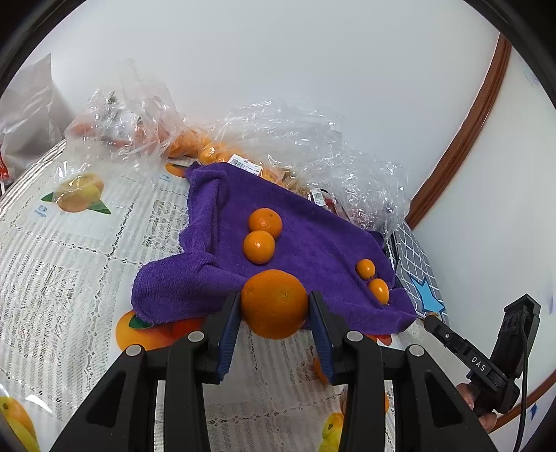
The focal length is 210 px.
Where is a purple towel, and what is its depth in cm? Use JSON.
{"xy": [319, 247], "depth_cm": 32.6}
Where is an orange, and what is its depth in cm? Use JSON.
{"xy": [275, 301], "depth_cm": 10.6}
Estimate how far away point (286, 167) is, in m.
0.41
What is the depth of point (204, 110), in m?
0.35
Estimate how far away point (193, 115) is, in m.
0.35
